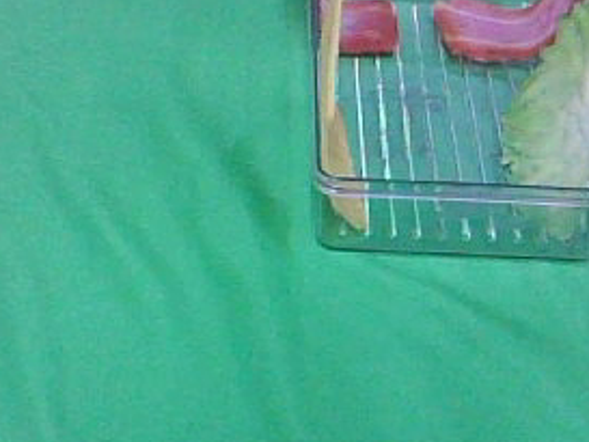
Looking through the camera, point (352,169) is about 18.7 in away.
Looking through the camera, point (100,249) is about 17.8 in away.
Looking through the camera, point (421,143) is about 19.9 in away.
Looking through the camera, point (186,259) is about 17.8 in away.
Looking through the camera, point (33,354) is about 16.4 in away.
